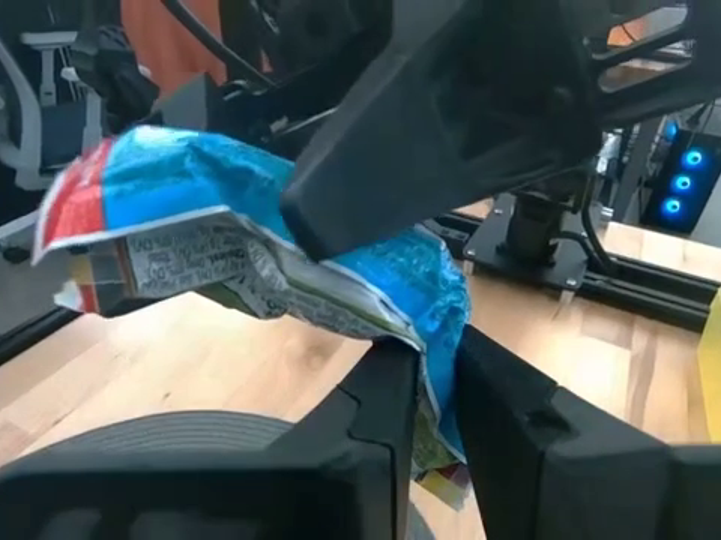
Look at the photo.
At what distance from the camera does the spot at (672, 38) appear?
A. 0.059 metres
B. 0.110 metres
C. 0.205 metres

B.

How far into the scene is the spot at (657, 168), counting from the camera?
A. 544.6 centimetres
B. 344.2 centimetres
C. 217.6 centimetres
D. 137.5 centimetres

C.

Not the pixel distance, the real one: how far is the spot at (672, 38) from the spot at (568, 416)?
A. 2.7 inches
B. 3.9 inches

B.

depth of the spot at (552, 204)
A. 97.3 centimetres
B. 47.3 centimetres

B.

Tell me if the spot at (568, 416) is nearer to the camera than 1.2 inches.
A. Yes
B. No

B.

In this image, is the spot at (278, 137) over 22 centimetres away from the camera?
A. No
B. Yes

A.

